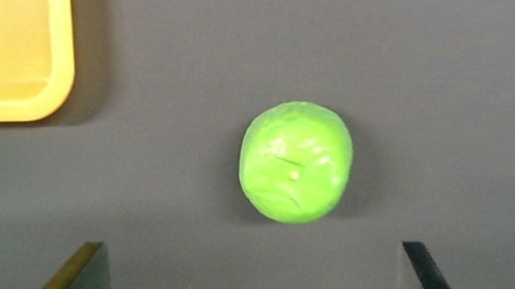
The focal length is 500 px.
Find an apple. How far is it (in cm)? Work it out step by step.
Position in the image: (295, 161)
Edge pixels: (239, 151), (349, 173)
Size in the image = √((349 - 239)² + (173 - 151)²) = 112 px
Actual size ≈ 6.6 cm
Depth = focal length · actual size / size in the image = 500 · 6.6 / 112 = 29.5 cm
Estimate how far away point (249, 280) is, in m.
0.36
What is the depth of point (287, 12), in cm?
34.2
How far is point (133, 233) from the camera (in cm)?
36.2
